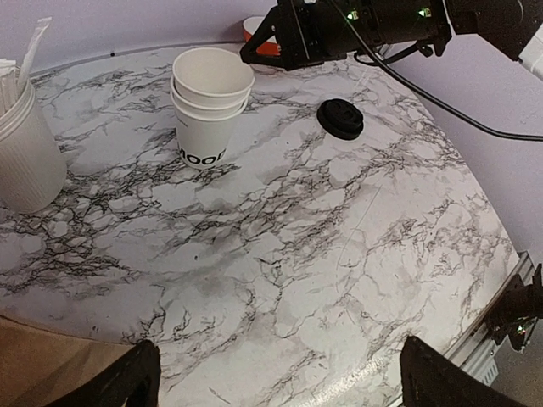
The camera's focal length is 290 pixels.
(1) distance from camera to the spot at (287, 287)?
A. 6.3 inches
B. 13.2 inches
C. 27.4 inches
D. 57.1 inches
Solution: B
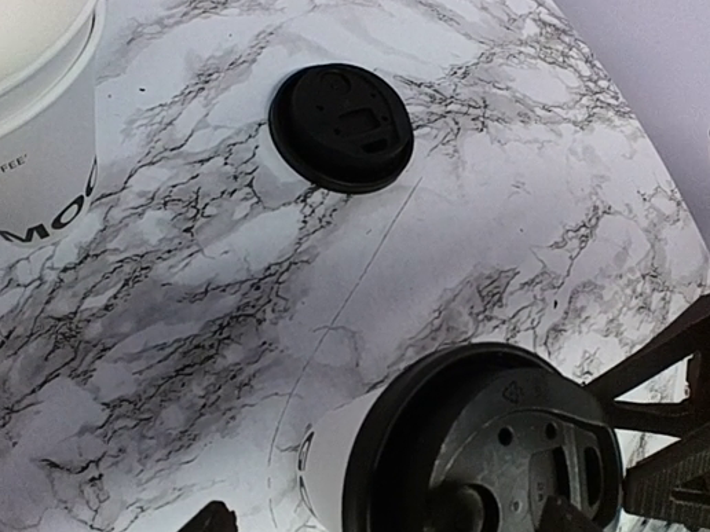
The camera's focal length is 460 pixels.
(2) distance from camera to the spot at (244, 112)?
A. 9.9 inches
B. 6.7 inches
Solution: A
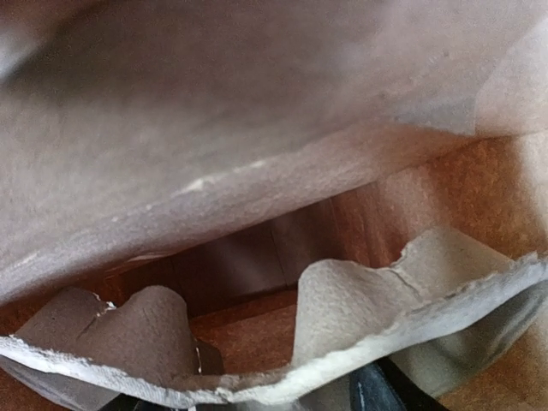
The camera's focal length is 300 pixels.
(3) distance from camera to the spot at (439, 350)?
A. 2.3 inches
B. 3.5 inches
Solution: B
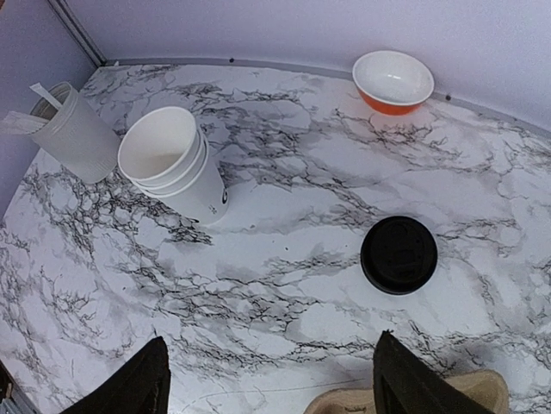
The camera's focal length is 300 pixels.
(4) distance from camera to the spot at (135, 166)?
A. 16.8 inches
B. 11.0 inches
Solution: B
